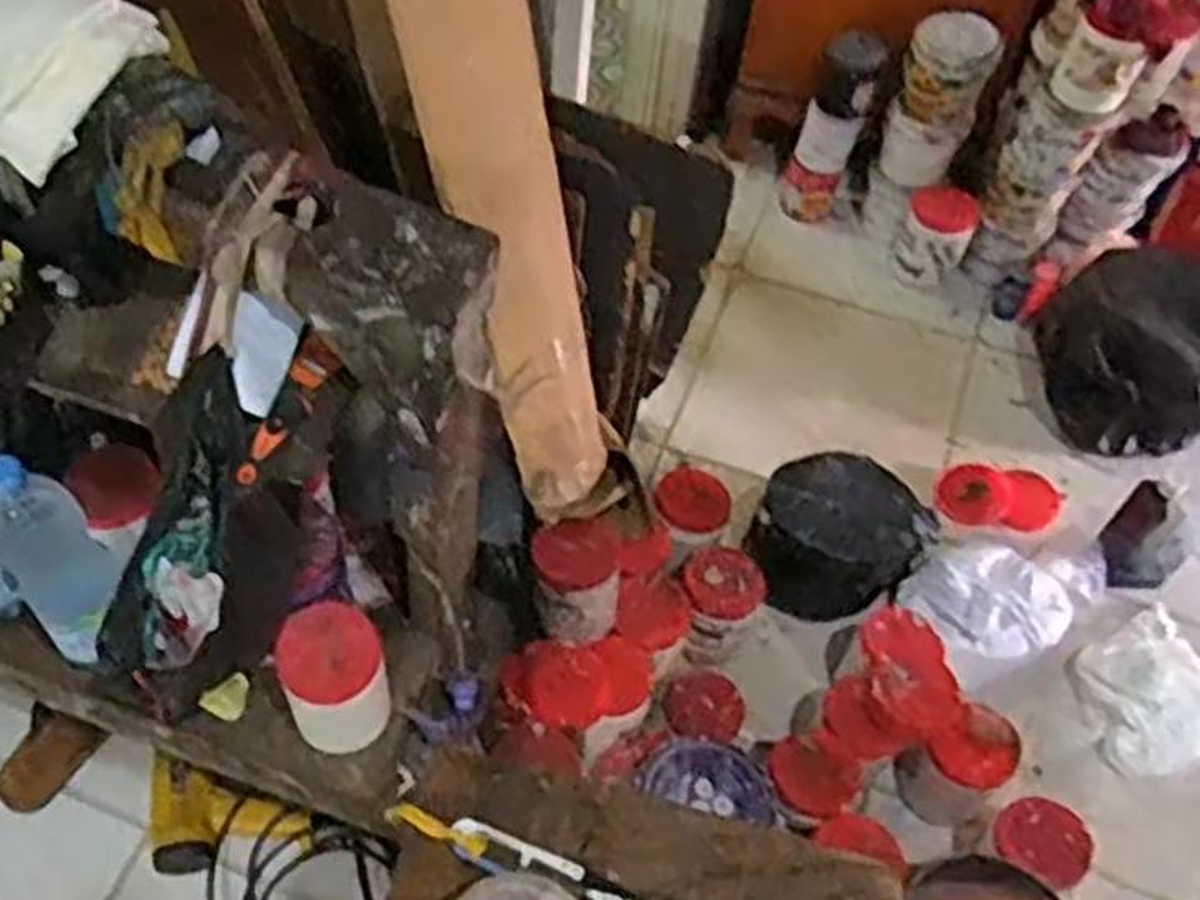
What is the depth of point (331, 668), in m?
1.159
